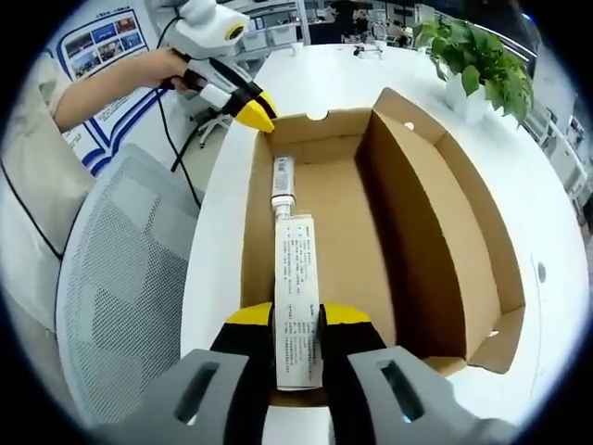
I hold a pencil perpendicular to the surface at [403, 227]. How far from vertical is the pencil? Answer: 81 degrees
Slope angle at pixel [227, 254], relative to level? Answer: 0 degrees
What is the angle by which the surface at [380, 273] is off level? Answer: 1 degree
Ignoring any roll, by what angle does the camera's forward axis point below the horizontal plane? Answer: 58 degrees
